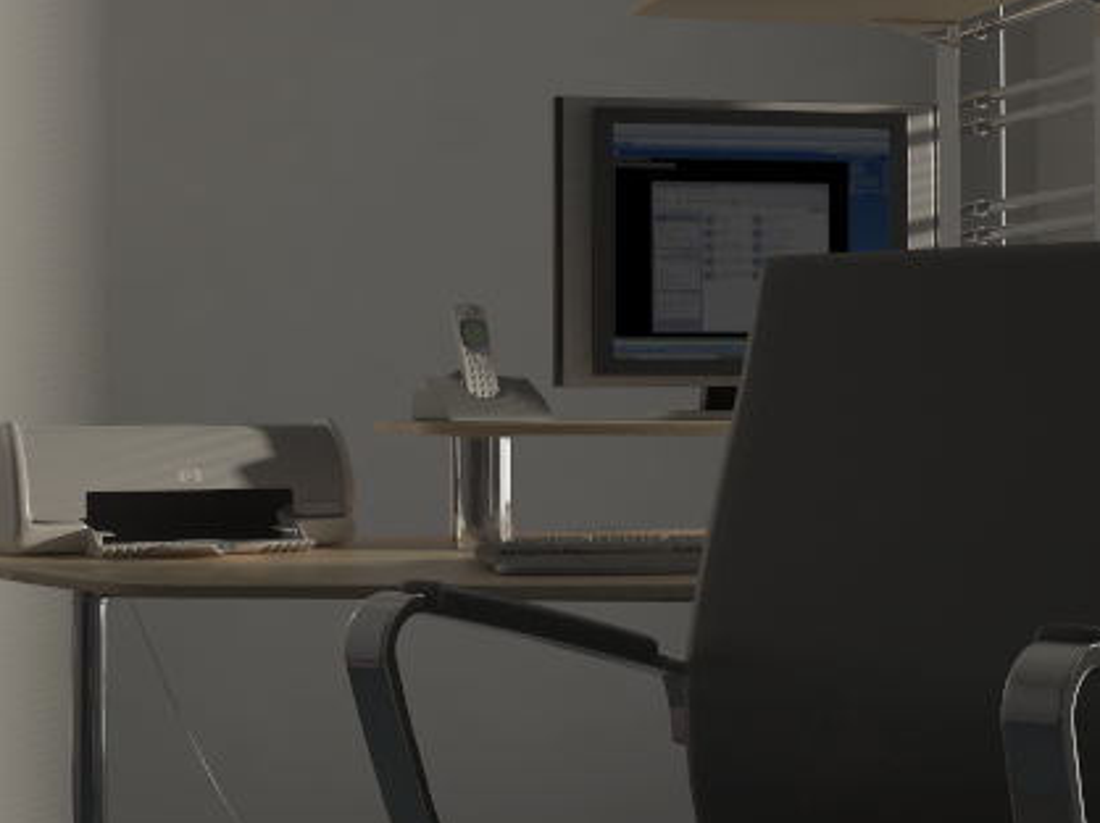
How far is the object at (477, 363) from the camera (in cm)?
298.9
